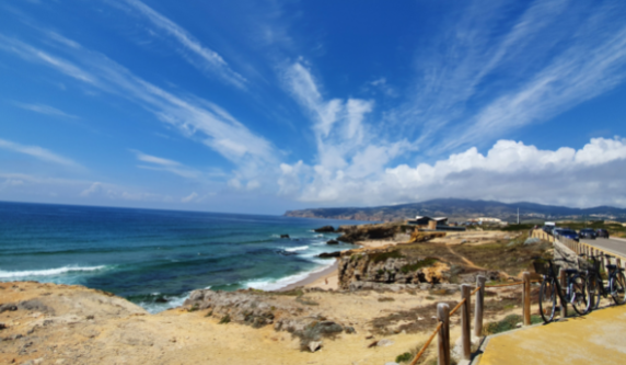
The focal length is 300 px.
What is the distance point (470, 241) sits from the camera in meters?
42.3

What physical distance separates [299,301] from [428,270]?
42.3 ft

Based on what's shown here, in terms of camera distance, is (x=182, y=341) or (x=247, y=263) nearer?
(x=182, y=341)

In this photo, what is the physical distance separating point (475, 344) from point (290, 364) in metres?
5.76

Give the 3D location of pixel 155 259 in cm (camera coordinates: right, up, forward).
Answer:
(-2163, -1078, 4126)

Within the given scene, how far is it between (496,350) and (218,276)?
1248 inches

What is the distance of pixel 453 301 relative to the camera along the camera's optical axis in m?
15.2

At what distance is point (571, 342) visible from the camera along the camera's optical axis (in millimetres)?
6016

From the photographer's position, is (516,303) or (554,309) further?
(516,303)

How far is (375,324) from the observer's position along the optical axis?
12576 mm

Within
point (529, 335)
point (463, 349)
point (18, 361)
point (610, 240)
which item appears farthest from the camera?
point (610, 240)

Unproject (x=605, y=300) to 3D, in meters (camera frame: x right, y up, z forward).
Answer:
(9.64, -3.94, 9.58)

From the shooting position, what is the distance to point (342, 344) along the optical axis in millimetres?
10623

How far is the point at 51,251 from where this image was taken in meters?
43.6

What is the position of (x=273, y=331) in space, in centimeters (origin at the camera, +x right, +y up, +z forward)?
(-173, -654, 1284)

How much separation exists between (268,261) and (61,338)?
3340cm

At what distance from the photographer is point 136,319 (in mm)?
15089

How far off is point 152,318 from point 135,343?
362 centimetres

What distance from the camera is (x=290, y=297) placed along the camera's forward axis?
17888 mm

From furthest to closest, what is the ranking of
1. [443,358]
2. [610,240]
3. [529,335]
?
[610,240] > [529,335] > [443,358]

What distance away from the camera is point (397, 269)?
88.7 ft

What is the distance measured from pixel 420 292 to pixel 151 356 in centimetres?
1514

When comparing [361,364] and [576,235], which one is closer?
[361,364]
